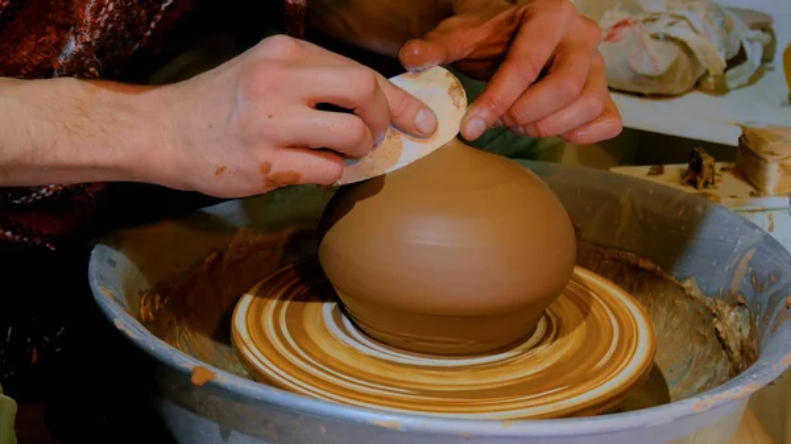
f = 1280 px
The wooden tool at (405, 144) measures 5 cm across.
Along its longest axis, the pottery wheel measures 28 cm.
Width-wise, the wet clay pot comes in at 17 cm.
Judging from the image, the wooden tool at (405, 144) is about 10 cm long.
